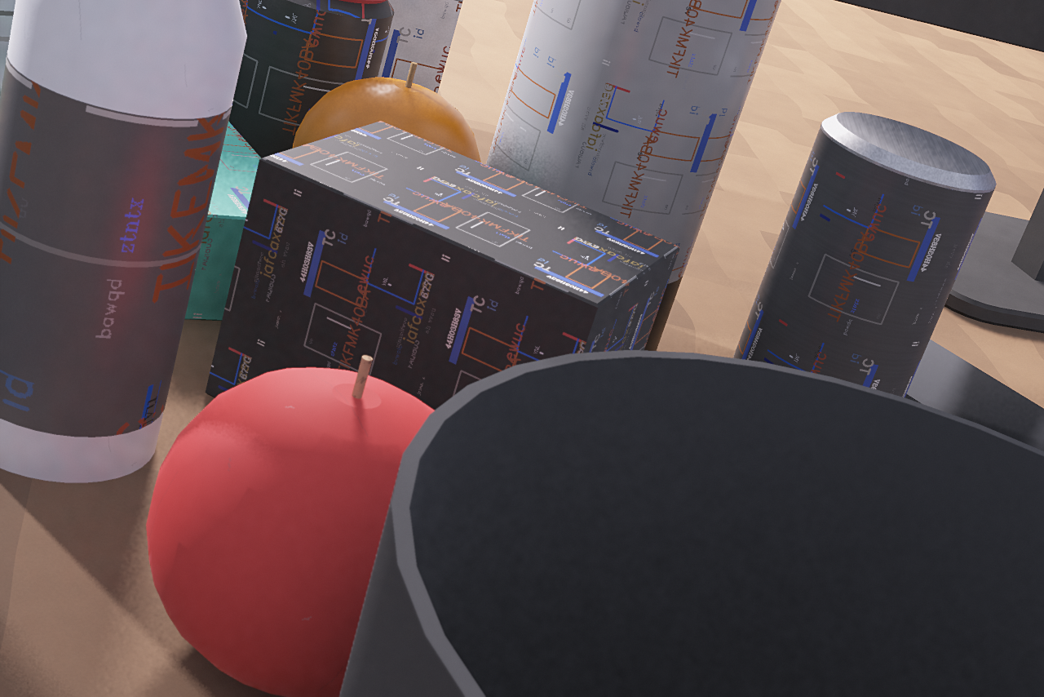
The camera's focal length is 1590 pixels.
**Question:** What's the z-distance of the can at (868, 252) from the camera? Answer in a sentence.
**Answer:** From the viewpoint of this photo, the can at (868, 252) is 55.9 cm away.

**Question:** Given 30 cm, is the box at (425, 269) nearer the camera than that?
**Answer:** No.

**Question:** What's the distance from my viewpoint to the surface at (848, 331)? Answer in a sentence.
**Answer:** The camera sees the surface at (848, 331) at a depth of 57.0 cm.

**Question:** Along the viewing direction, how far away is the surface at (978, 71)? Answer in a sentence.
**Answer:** The surface at (978, 71) is at a depth of 152.9 cm.

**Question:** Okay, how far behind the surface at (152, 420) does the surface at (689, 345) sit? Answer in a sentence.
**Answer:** The surface at (689, 345) is farther from the camera than the surface at (152, 420) by 21.6 cm.

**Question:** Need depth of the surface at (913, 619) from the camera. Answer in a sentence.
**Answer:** The surface at (913, 619) is at a depth of 37.6 cm.

